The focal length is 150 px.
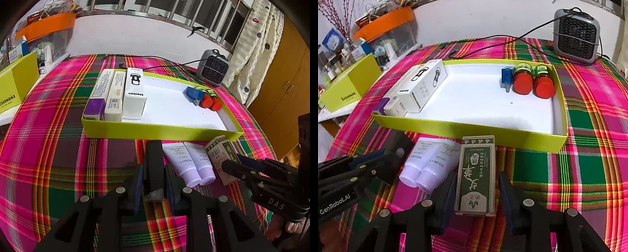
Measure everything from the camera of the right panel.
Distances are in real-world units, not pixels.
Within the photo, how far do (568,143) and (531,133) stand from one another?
0.063 m

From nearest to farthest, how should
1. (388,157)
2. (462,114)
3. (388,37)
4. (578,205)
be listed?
(578,205) → (388,157) → (462,114) → (388,37)

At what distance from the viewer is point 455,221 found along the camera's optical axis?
116 millimetres

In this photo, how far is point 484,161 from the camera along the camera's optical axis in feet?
0.389

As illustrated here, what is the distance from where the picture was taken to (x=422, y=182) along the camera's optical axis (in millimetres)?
124

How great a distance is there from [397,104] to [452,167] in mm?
139

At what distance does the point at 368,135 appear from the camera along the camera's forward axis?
22.6 centimetres

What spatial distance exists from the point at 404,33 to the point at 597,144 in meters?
0.758

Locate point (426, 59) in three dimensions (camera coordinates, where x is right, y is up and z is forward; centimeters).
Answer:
(-14.7, 21.0, 40.6)

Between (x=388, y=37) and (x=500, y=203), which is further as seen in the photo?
(x=388, y=37)

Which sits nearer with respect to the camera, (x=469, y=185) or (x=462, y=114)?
(x=469, y=185)

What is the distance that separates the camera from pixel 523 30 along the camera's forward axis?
0.526 meters

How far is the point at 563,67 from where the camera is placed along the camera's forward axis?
0.845 feet

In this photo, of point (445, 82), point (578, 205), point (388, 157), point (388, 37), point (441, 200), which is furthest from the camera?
point (388, 37)

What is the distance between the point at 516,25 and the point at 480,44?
283 mm

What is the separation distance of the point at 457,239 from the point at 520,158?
4.18 inches

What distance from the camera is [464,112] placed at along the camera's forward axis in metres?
0.203

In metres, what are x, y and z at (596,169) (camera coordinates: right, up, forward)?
(0.141, -0.046, 0.116)

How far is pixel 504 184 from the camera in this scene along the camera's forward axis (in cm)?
9.6

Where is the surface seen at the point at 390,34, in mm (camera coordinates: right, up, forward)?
(-347, 388, 445)

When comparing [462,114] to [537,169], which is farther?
[462,114]

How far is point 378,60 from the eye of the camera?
0.494 m

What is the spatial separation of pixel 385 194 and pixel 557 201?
19.7 cm
